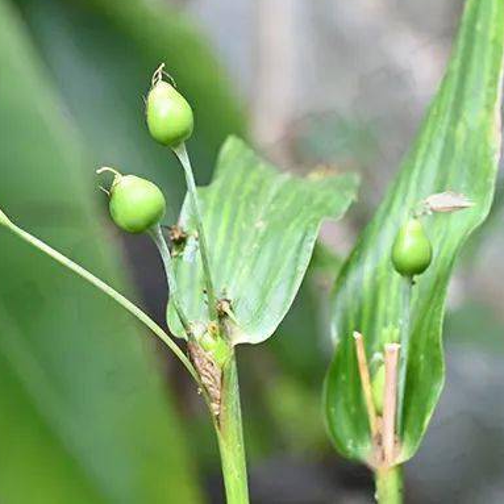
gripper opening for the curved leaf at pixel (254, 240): 0.021 m
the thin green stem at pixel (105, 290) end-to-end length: 0.035 m
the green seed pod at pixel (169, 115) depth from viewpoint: 0.230 m
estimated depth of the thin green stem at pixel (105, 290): 0.237 m
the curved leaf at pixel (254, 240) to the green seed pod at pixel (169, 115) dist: 0.038 m
